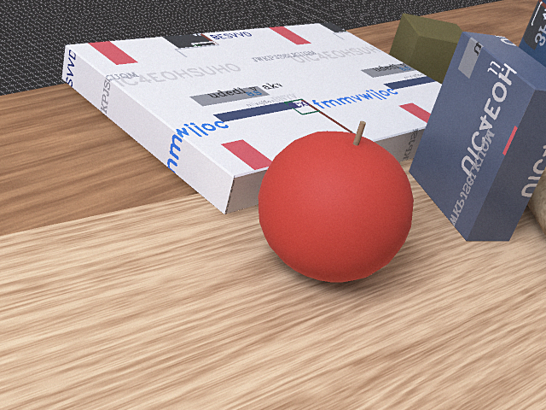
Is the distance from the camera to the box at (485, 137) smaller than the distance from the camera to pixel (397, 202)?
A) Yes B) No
B
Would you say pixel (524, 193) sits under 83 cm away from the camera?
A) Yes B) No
A
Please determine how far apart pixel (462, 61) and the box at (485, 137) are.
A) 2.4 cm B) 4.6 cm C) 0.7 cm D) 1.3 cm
B
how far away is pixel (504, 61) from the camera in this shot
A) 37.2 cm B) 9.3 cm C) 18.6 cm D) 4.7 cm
A
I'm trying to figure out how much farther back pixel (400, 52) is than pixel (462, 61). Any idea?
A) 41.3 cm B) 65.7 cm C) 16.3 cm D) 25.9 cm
C
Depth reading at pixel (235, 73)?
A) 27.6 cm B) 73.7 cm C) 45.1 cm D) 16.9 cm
C
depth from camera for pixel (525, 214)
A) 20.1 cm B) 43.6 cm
B
